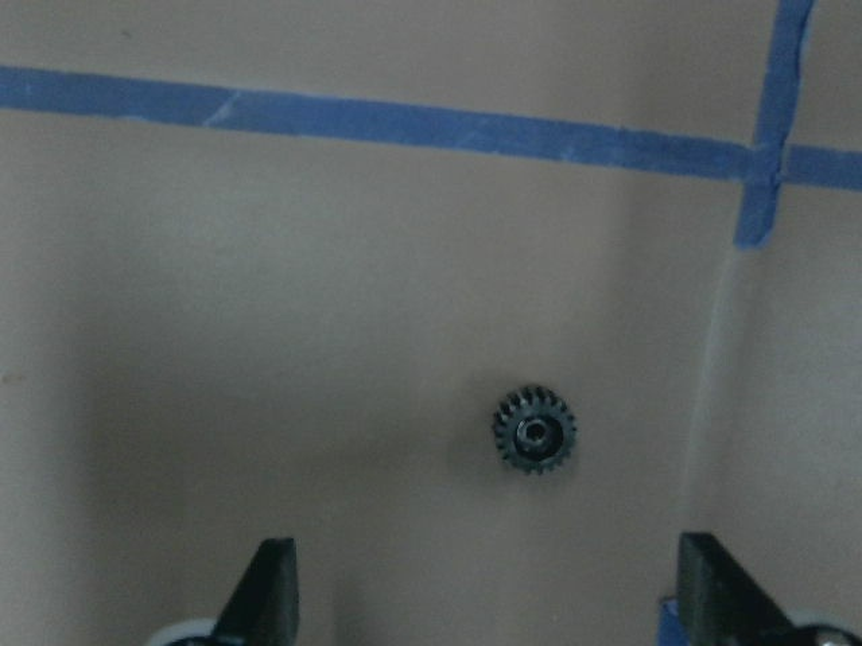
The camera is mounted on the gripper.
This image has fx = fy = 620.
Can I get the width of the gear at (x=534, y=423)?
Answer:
2.3 centimeters
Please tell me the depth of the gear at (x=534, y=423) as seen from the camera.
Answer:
16.8 centimeters
